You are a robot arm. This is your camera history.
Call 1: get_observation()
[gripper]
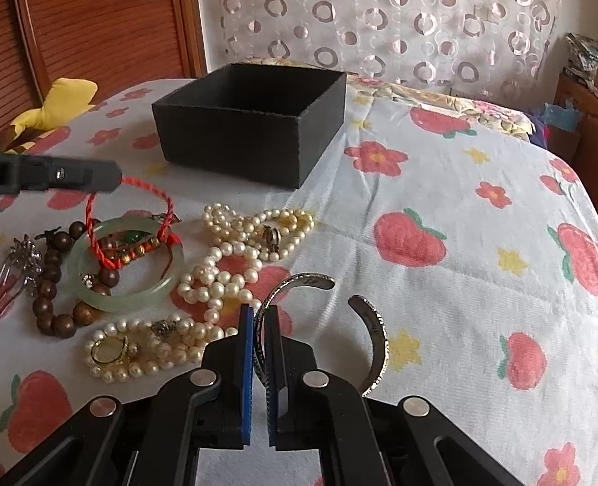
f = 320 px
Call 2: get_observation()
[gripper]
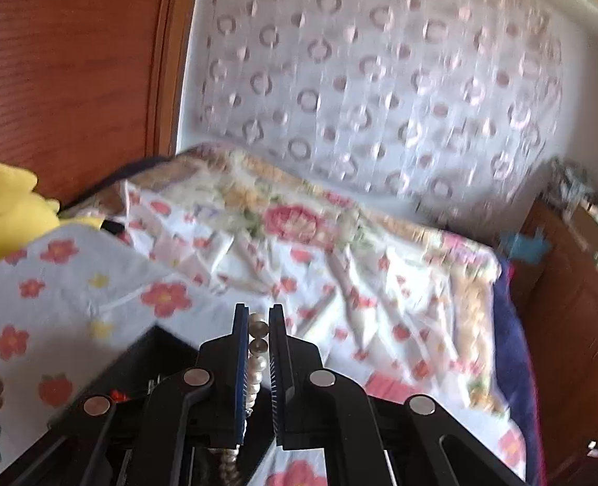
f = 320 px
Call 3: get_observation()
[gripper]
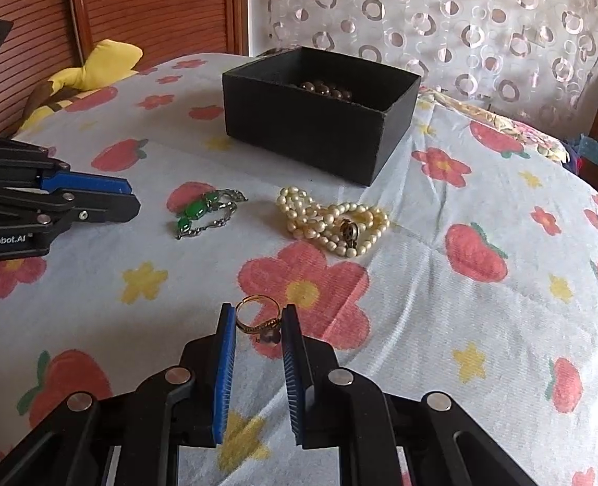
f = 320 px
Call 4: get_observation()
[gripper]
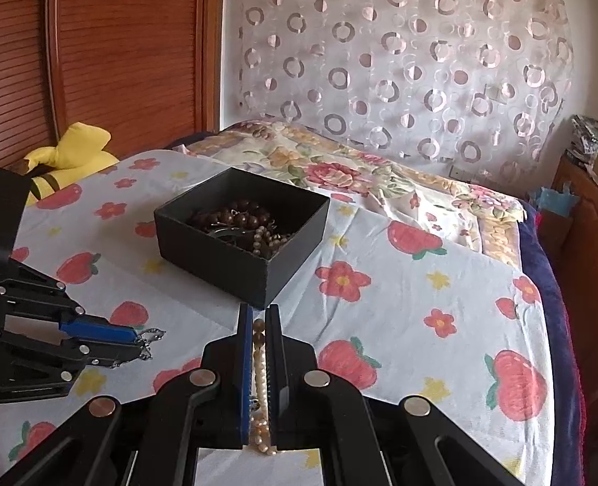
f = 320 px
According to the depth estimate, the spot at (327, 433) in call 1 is 64 millimetres from the camera.
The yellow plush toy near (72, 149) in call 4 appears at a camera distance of 609 millimetres.
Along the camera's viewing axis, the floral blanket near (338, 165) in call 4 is 1269 millimetres out.
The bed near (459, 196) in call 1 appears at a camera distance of 232 millimetres.
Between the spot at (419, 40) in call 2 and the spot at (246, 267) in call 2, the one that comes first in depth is the spot at (246, 267) in call 2.
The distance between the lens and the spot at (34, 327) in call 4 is 207 millimetres.
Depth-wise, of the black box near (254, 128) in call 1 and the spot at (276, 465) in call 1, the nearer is the spot at (276, 465) in call 1.
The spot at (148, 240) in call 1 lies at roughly 187 millimetres from the camera.
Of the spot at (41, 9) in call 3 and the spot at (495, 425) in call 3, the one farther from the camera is the spot at (41, 9) in call 3.
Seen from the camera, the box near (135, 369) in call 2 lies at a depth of 224 millimetres.
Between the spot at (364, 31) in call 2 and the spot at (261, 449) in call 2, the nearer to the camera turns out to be the spot at (261, 449) in call 2.
